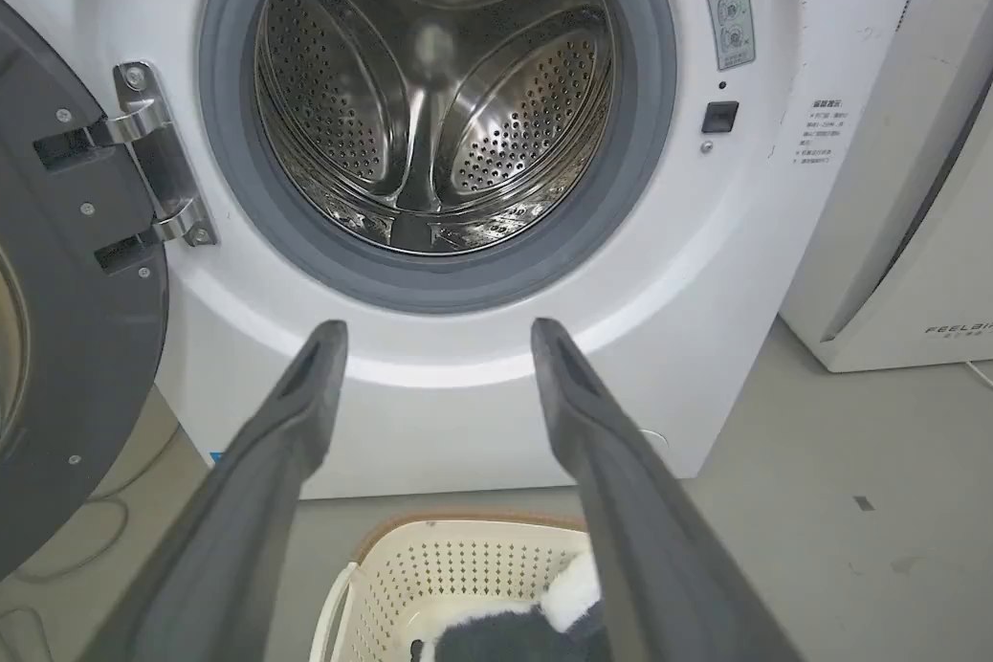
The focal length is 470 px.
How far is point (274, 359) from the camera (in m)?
0.451
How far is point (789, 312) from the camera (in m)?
0.816
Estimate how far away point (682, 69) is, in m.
0.322
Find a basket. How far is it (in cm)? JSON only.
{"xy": [433, 576], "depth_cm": 50.5}
